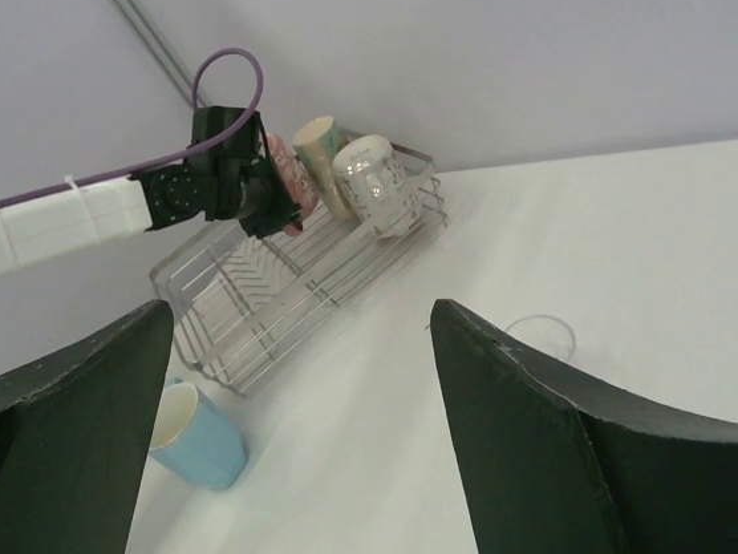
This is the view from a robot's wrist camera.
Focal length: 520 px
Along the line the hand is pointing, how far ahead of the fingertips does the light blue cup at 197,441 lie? The forward distance from the fingertips along the gripper's pointing direction to the light blue cup at 197,441 is 0.103 meters.
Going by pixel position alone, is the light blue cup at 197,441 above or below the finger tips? In the picture, the light blue cup at 197,441 is below the finger tips.
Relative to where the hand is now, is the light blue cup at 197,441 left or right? To reach the light blue cup at 197,441, the hand has to go left.
